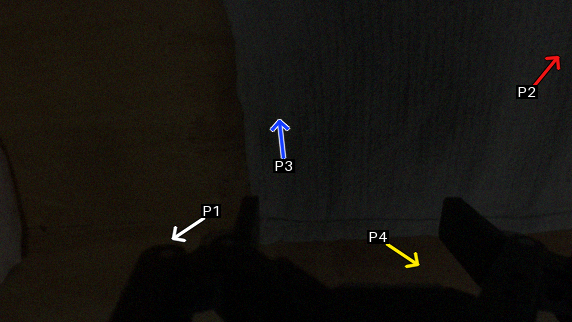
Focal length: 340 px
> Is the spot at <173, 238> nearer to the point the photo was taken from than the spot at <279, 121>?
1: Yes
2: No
2: No
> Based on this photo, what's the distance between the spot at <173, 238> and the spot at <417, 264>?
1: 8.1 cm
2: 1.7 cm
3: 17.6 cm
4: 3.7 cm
3: 17.6 cm
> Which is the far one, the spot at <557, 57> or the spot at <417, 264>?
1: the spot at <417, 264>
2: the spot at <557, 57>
1: the spot at <417, 264>
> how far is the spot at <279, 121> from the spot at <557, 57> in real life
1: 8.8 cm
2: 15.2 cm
2: 15.2 cm
